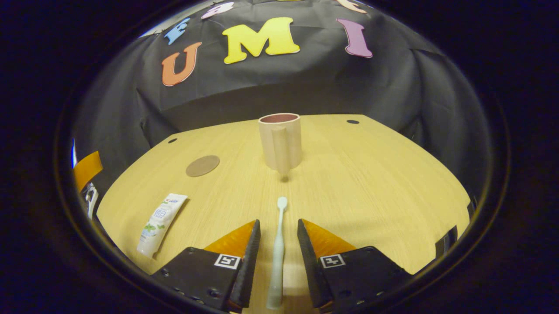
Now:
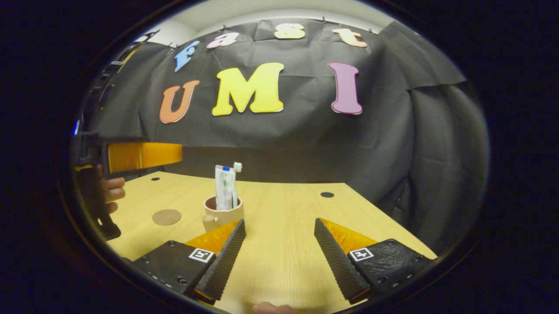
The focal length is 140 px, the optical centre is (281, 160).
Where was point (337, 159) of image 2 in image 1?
[356, 94]
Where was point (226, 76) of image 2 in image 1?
[232, 31]
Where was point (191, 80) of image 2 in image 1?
[191, 44]
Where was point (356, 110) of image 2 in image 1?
[367, 55]
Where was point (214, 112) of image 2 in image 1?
[226, 61]
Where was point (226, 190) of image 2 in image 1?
moved
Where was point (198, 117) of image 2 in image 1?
[210, 68]
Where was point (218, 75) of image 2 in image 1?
[224, 32]
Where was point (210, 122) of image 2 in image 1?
[224, 70]
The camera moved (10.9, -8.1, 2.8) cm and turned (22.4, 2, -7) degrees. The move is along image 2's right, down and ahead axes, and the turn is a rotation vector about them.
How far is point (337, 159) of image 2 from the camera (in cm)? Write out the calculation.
Match in image 1: (356, 94)
Lens distortion: too large to triangulate
Depth by eye ~ 60.4 cm
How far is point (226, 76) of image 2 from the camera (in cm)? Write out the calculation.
Match in image 1: (232, 31)
Lens distortion: too large to triangulate
Depth by eye ~ 56.2 cm
